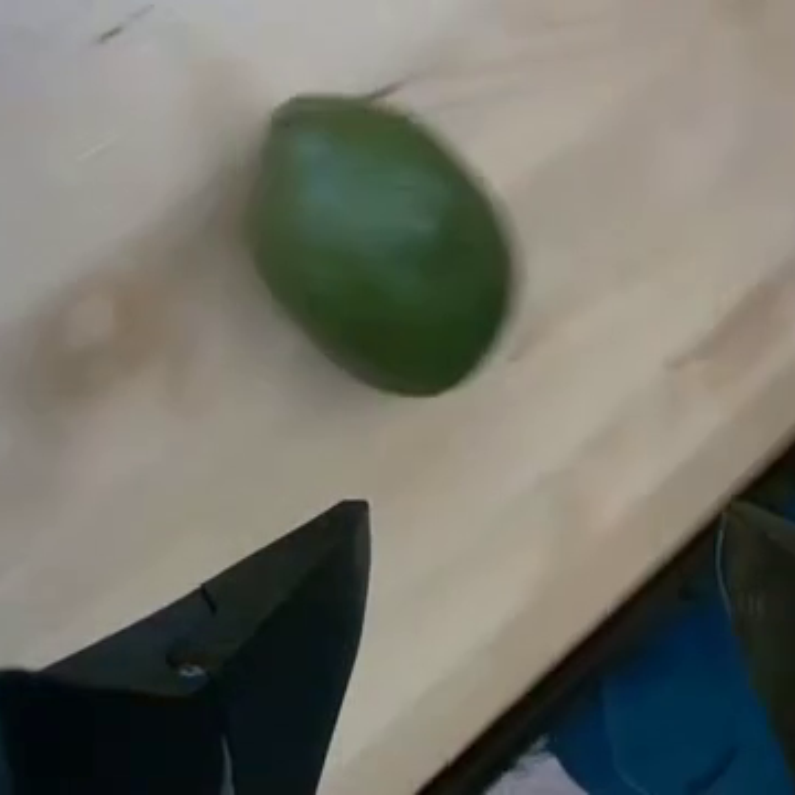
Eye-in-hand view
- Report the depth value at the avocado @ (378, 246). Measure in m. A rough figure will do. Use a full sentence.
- The camera sees the avocado @ (378, 246) at a depth of 0.14 m.
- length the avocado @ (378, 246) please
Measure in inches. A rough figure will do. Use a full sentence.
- The physical length of the avocado @ (378, 246) comes to roughly 3 in.
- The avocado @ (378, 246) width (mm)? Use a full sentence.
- For the avocado @ (378, 246), the width is 47 mm.
